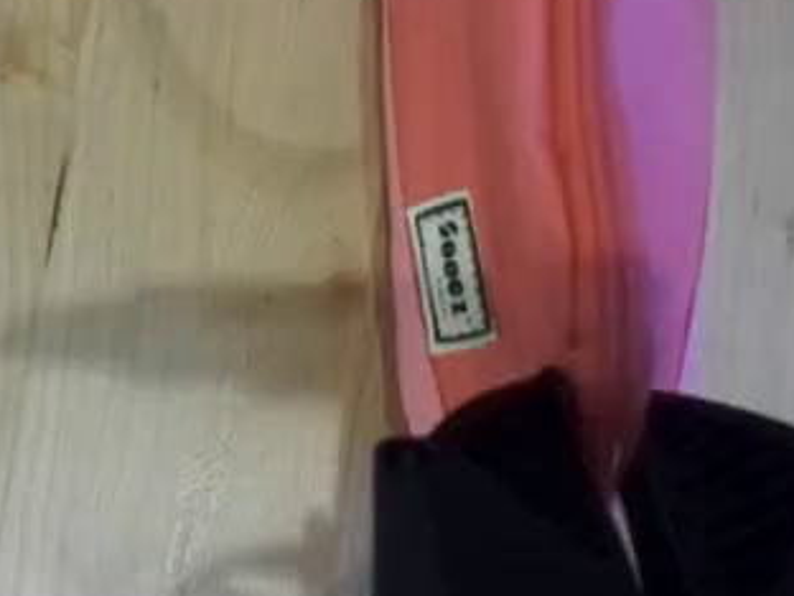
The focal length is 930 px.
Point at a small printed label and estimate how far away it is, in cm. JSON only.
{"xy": [444, 227], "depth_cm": 21.8}
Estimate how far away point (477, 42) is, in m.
0.203
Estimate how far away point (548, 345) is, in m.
0.192
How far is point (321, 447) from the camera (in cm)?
25.7
